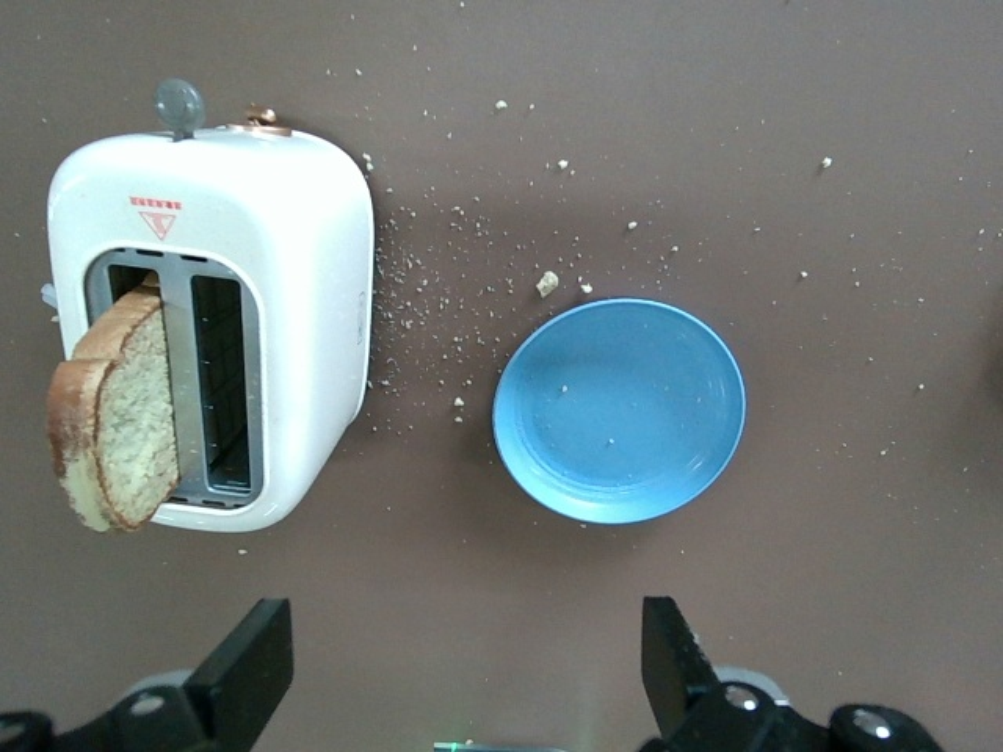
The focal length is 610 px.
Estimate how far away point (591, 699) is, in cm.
63.8
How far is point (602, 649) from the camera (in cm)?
60.9
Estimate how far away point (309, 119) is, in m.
0.417
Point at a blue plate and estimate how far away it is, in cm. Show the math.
Location: (621, 398)
Endpoints: (494, 411), (745, 411)
Size in the image = 745 - 494 = 251 px
Physical size ≈ 19.5 cm
Distance from the camera = focal length * physical size / size in the image = 610 * 19.5 / 251 = 47.4 cm
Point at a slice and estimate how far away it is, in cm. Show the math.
Location: (113, 445)
Endpoints: (100, 318), (121, 529)
Size in the image = sqrt((121 - 100)^2 + (529 - 318)^2) = 212 px
Physical size ≈ 10.0 cm
Distance from the camera = focal length * physical size / size in the image = 610 * 10.0 / 212 = 28.8 cm
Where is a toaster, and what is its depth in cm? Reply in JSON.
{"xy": [248, 215], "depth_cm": 28.6}
